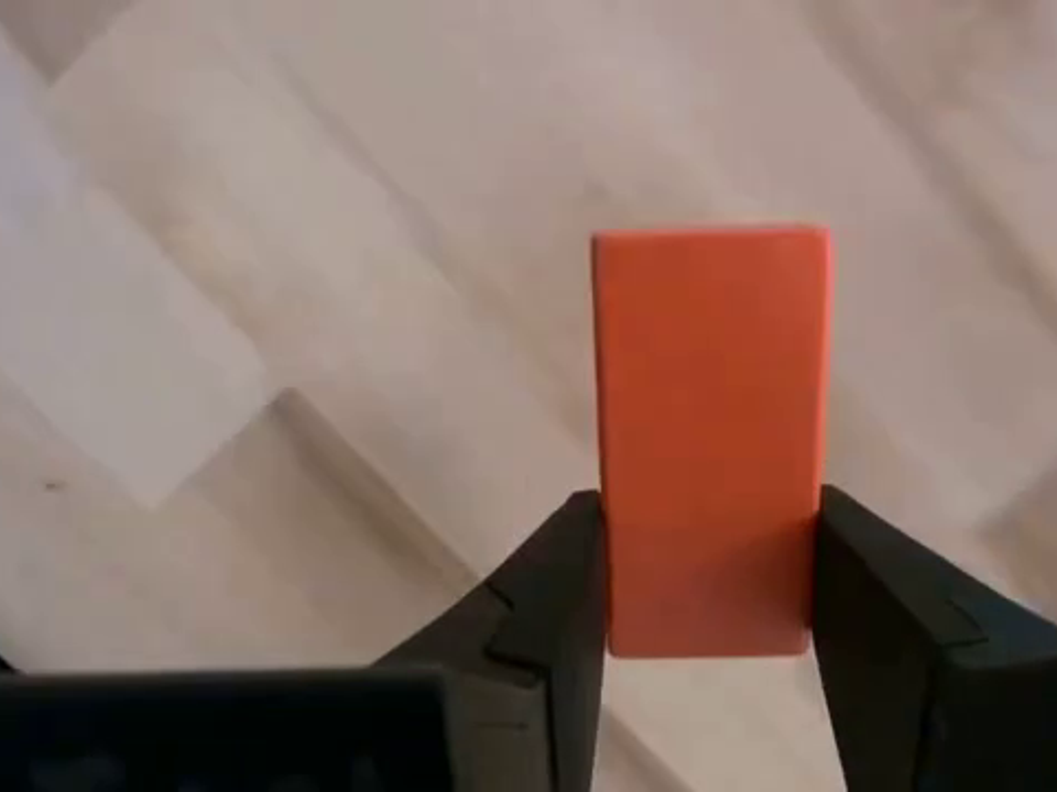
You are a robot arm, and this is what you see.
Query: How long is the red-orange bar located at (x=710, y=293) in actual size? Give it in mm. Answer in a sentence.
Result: The estimate for the length of the red-orange bar located at (x=710, y=293) is 57 mm.
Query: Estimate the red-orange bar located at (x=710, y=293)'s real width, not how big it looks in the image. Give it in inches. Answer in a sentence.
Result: To fit around the red-orange bar located at (x=710, y=293), the fingers should spread 1.1 in.
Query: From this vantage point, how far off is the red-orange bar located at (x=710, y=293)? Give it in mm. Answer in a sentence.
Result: The camera is separated from the red-orange bar located at (x=710, y=293) by 88 mm.
